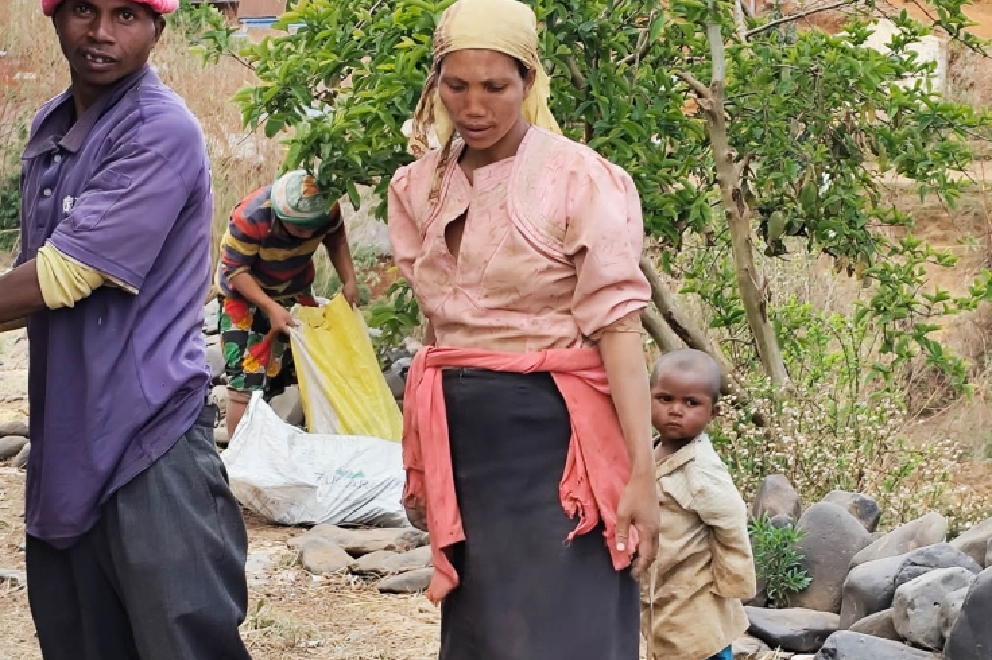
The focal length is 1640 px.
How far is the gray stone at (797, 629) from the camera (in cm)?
508.6
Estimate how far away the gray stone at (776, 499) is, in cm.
593.8
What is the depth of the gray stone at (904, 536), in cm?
544.5
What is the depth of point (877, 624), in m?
4.848
